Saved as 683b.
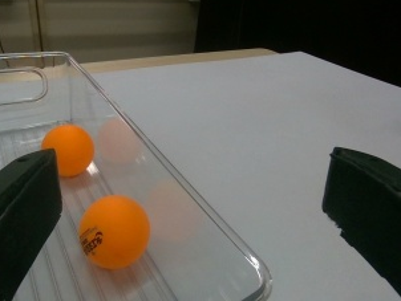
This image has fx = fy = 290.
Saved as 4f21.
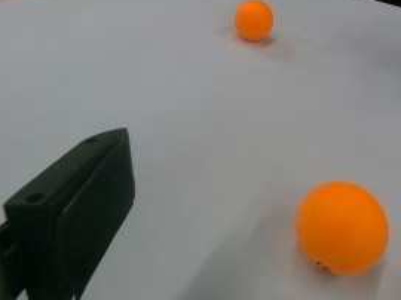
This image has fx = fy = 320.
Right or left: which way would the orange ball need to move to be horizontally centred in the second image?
left
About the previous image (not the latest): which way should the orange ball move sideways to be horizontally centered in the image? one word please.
right
